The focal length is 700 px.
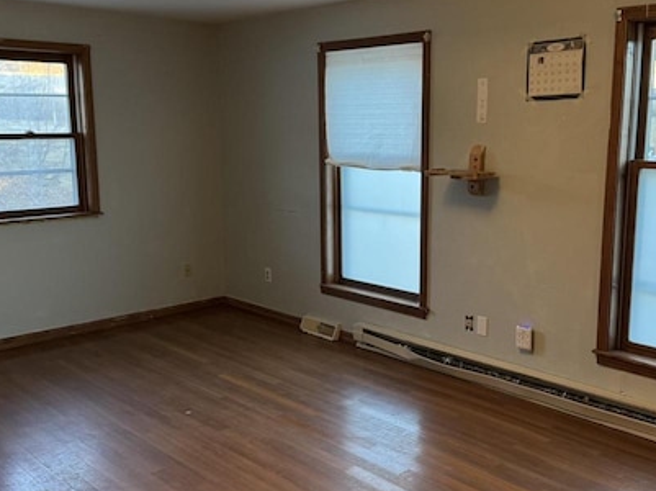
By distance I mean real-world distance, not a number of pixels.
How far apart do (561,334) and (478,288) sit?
1.92 feet

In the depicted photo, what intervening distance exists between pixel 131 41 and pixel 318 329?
99.1 inches

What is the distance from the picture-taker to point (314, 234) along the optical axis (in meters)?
5.15

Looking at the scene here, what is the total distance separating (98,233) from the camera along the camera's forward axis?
532 centimetres

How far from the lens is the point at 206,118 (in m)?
5.77

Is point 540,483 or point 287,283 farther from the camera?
point 287,283

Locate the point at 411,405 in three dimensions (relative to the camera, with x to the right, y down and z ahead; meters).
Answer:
(0.46, 0.87, 3.82)

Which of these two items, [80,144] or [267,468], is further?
[80,144]

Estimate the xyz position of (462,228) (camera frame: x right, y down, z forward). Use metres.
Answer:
(0.80, -0.10, 4.13)

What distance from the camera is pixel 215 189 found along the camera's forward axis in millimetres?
5923

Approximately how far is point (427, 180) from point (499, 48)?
909 millimetres

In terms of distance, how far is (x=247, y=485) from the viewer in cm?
300

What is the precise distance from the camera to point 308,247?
522cm

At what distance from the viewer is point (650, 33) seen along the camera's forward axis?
326 cm

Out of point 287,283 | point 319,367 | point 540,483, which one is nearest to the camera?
point 540,483

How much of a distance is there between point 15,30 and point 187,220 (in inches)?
72.1

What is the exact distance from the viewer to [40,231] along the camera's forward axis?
5034 millimetres

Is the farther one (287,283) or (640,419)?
(287,283)

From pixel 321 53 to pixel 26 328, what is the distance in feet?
9.20

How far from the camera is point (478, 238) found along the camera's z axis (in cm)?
405

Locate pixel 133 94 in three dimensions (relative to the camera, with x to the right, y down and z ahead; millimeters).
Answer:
(-1438, -1124, 5328)

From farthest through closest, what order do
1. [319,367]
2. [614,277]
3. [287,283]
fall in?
[287,283], [319,367], [614,277]

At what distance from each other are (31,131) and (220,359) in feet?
6.65
